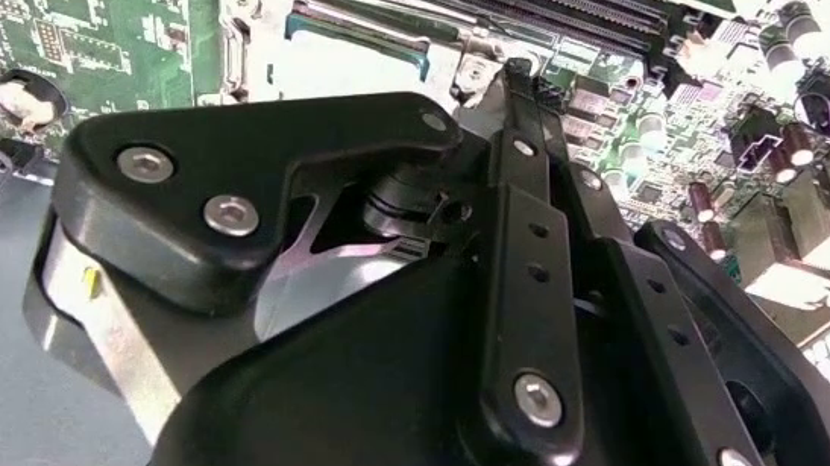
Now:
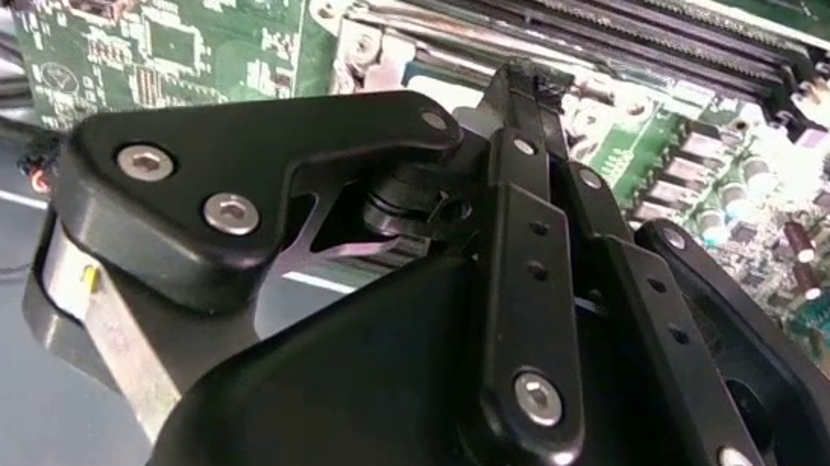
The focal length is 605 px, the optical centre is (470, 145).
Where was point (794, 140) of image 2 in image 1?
[668, 95]
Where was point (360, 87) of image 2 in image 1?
[248, 42]
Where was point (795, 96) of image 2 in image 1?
[668, 50]
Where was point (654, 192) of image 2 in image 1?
hidden
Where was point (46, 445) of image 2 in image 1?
out of view
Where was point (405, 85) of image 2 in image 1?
[290, 39]
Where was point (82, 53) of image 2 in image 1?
out of view
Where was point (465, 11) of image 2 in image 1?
out of view
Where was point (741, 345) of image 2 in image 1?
on the gripper
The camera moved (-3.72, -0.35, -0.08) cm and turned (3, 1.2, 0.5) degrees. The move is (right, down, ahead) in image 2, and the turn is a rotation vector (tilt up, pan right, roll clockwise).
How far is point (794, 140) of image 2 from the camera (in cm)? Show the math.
Match in image 1: (668, 95)
Lens distortion: small
Corrected for the turn = (668, 95) rotated by (-3, -1.2, -0.5) degrees = (653, 125)
Shift in x = 653 - 794 = -141 px
Pixels from centre = 653 - 470 = 183 px
Depth = (focal length * move right - pixels from centre * move ahead) / shift = (605 * (-3.72) - 183 * (-0.08)) / (-141) = (-2250.6 - (-14.64)) / (-141) = -2235.96 / (-141) = 15.9 cm
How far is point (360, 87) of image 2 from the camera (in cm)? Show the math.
Match in image 1: (248, 42)
Lens distortion: small
Corrected for the turn = (248, 42) rotated by (-3, -1.2, -0.5) degrees = (234, 76)
Shift in x = 234 - 360 = -126 px
Pixels from centre = 234 - 470 = -236 px
Depth = (focal length * move right - pixels from centre * move ahead) / shift = (605 * (-3.72) - (-236) * (-0.08)) / (-126) = (-2250.6 - 18.88) / (-126) = -2269.48 / (-126) = 18.0 cm
